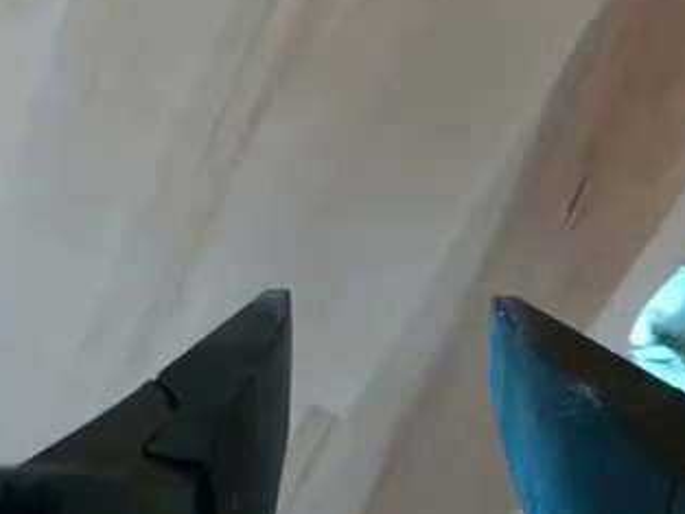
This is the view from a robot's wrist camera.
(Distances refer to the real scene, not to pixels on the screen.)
distance from pixel [351, 298] to pixel [425, 92] is roughly 6.4 centimetres
Taking depth into account, pixel [607, 311] and pixel [79, 379] are 16.9 centimetres apart.
Between pixel [79, 379] and pixel [252, 95], the greater distance from the camera belongs to pixel [79, 379].
The camera is separated from pixel [425, 92] by 19.3 centimetres.
